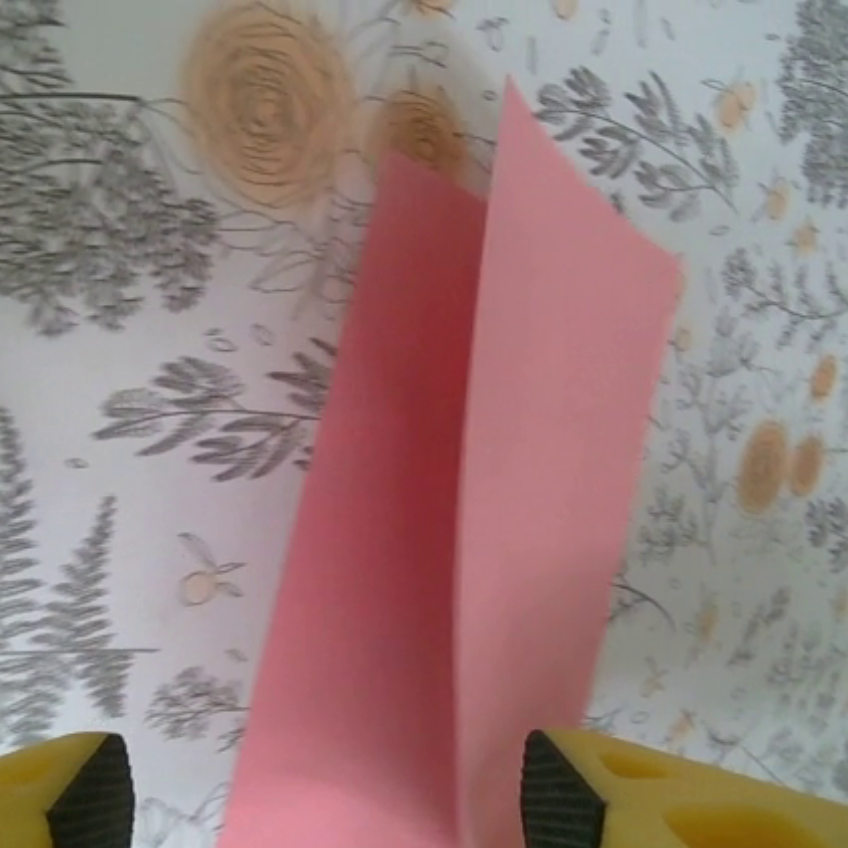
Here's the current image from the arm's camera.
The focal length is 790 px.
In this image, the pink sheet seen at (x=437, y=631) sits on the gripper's right.
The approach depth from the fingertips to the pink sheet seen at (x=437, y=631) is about 10.7 cm.
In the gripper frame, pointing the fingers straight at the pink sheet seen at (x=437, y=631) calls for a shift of 3.2 cm to the right and 6.1 cm down.
